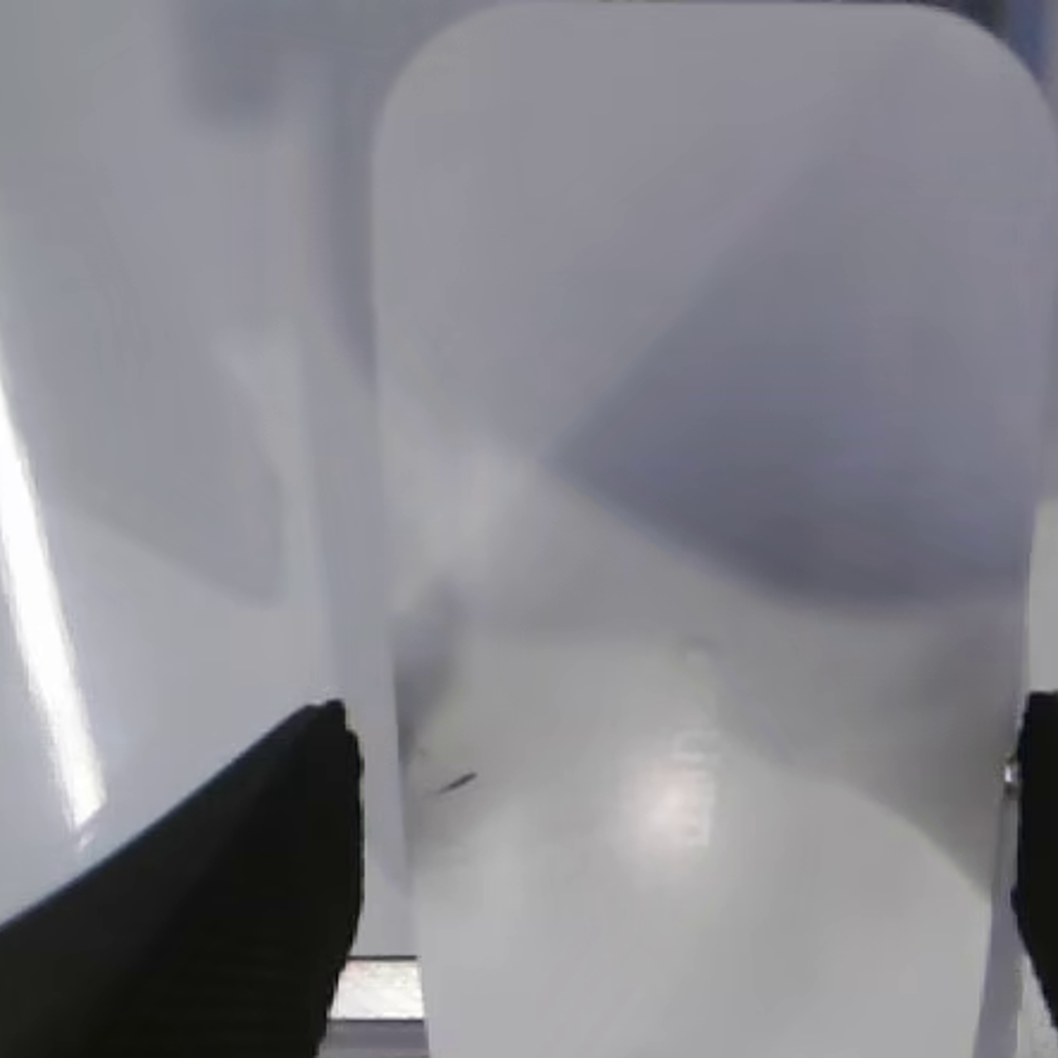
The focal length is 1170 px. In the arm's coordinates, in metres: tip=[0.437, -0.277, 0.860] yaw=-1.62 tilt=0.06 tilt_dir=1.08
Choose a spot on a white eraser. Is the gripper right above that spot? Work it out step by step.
White eraser: pixel (716, 596)
Spot straight below the gripper: (683, 773)
Gap right in the picture ≈ 0.003 m
Gap up in the picture ≈ 0.021 m
Picture right, in the arm's axes = (cos(yaw), sin(yaw)) = (cos(-1.62), sin(-1.62)) = (-0.049, -0.999)
Picture up, in the arm's axes = (-sin(yaw), cos(yaw)) = (0.999, -0.049)
Move = gap right × picture right + gap up × picture up = 0.003 × (-0.049, -0.999) + 0.021 × (0.999, -0.049) = (0.021, -0.004) m
Goal = tip + move = (0.437, -0.277) + (0.021, -0.004) = (0.458, -0.281) m
Length of the move = √(0.021² + (-0.004)²) = 0.021 m
Lined up (within 0.02 m)? 0.021 ≥ 0.02, so no
